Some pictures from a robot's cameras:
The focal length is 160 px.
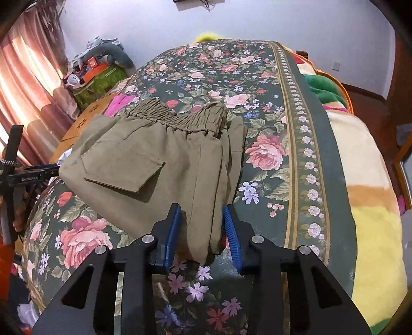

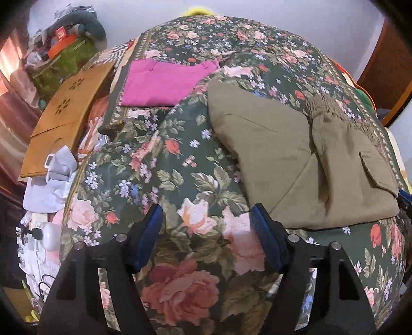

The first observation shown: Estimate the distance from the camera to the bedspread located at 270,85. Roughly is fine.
The bedspread located at 270,85 sits 11 inches from the camera.
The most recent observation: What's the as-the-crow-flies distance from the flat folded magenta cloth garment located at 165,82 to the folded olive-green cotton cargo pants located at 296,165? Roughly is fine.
A string stretched from the flat folded magenta cloth garment located at 165,82 to the folded olive-green cotton cargo pants located at 296,165 would measure 13 inches.
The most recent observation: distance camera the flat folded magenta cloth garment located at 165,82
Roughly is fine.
The flat folded magenta cloth garment located at 165,82 appears at a camera distance of 13 inches.
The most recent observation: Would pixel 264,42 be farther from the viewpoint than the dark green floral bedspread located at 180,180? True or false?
True.
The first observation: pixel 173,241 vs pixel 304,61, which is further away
Of the two, pixel 173,241 and pixel 304,61, the farther is pixel 304,61.
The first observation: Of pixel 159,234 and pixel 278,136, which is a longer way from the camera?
Comparing pixel 278,136 and pixel 159,234, the more distant object is pixel 278,136.
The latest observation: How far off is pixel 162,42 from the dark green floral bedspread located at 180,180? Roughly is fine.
Pixel 162,42 lies at a distance from the dark green floral bedspread located at 180,180 of about 21 inches.
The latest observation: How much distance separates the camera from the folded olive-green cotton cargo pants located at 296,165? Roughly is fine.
The depth of the folded olive-green cotton cargo pants located at 296,165 is 5 inches.
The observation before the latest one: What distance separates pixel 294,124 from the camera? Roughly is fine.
From the lens, pixel 294,124 is about 7 inches away.
